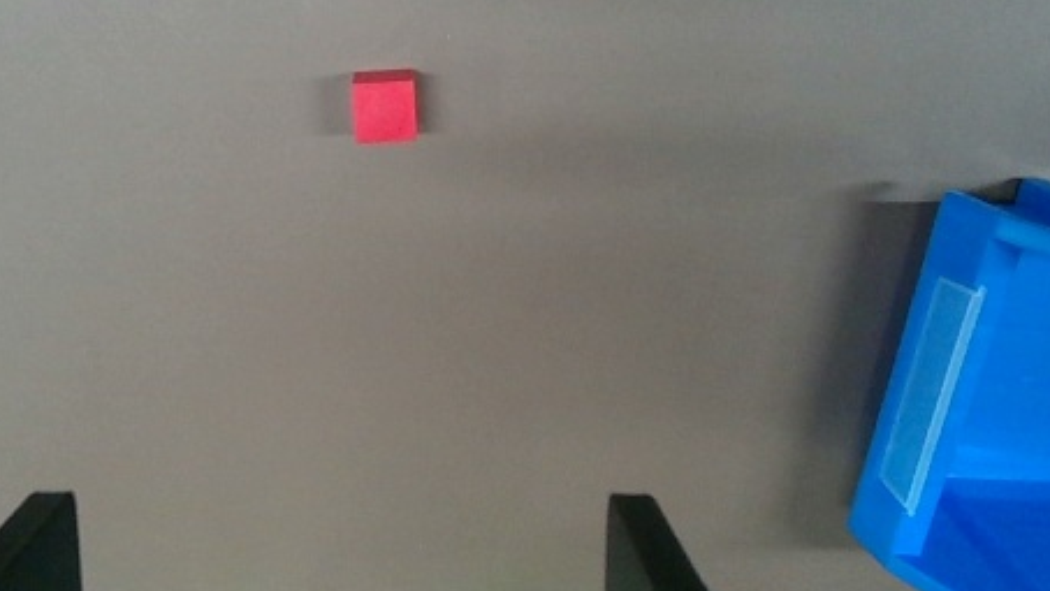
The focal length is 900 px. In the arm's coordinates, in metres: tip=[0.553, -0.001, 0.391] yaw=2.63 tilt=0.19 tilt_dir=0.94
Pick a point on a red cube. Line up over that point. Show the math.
Red cube: at (385, 119)
Where the gripper would land: (397, 133)
Gap right in the picture ≈ -0.006 m
Gap up in the picture ≈ 0.014 m
Picture right, in the arm's axes = (cos(yaw), sin(yaw)) = (cos(2.63), sin(2.63)) = (-0.872, 0.490)
Picture up, in the arm's axes = (-sin(yaw), cos(yaw)) = (-0.490, -0.872)
Move = gap right · picture right + gap up · picture up = -0.006 · (-0.872, 0.490) + 0.014 · (-0.490, -0.872) = (-0.002, -0.015) m
New position = tip + move = (0.553, -0.001) + (-0.002, -0.015) = (0.551, -0.016) m
Distance to move = √((-0.002)² + (-0.015)²) = 0.015 m
Lined up before the move (within 0.02 m)? 0.015 < 0.02, so yes
